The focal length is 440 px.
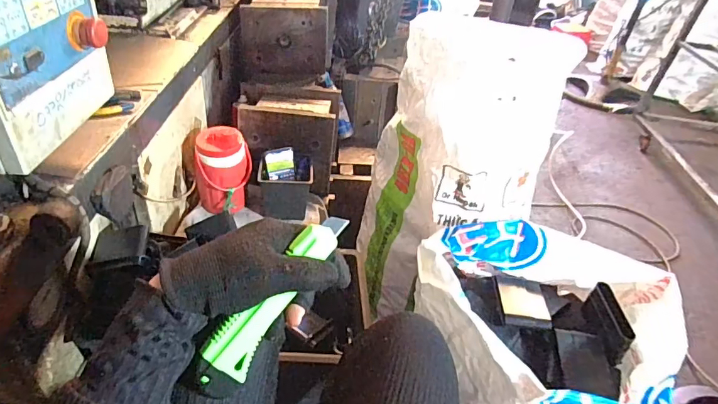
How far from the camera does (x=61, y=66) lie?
499 millimetres

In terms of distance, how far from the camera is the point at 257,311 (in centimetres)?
32.7

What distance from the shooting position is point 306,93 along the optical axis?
1.284m

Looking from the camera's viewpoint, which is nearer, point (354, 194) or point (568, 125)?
point (354, 194)

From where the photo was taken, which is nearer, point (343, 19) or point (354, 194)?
point (354, 194)

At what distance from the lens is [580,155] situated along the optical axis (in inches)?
92.60

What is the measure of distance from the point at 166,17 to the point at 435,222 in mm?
887

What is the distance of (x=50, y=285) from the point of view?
675 mm

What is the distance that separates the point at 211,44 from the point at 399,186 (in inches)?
25.07

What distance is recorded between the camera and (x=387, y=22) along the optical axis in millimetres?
1510

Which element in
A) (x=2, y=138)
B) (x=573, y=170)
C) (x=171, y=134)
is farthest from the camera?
(x=573, y=170)

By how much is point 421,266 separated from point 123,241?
57.4cm

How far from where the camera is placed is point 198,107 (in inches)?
42.60

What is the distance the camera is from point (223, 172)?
3.257 ft

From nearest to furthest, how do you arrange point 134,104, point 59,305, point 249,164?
1. point 59,305
2. point 134,104
3. point 249,164

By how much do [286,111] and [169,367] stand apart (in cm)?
89.6

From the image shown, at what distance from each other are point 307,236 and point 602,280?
2.177 feet

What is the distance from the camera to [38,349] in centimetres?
66.1

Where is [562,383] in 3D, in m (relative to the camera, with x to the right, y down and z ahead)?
(0.299, 0.272, 0.736)

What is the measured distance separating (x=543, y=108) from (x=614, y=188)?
1.549 m

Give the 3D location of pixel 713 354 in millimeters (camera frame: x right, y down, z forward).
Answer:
(1043, 450, 1517)

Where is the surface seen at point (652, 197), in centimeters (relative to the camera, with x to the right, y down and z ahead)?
(125.4, -3.2, 211.6)
